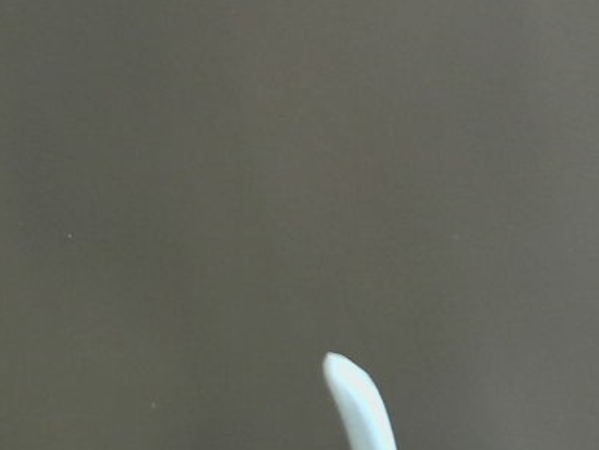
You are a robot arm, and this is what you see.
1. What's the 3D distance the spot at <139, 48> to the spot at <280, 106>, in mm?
64 mm
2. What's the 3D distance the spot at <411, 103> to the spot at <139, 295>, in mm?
130 mm
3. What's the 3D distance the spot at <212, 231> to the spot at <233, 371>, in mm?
54 mm
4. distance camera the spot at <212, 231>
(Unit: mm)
269 mm
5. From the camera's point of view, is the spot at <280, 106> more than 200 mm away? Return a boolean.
true
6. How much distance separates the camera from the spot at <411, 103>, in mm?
252 mm
